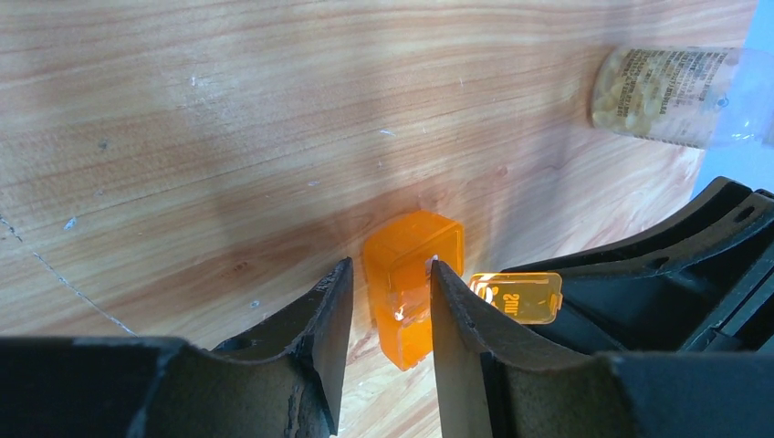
Quick one: fingertip distance to the pill bottle located at column 657, row 96?
[1] 7 inches
[2] 13 inches
[1] 7 inches
depth of the orange pill box located at column 415, row 239
[1] 6 inches
[2] 3 inches
[1] 6 inches
